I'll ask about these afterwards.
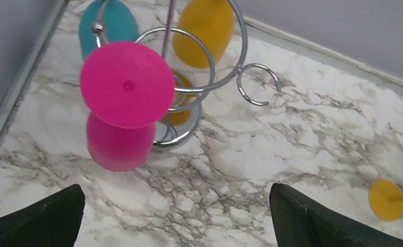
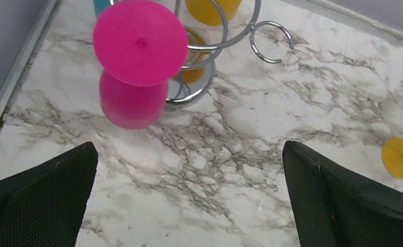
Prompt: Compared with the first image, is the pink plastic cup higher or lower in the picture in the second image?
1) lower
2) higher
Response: 2

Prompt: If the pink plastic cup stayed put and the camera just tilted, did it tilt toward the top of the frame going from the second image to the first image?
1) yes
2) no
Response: 1

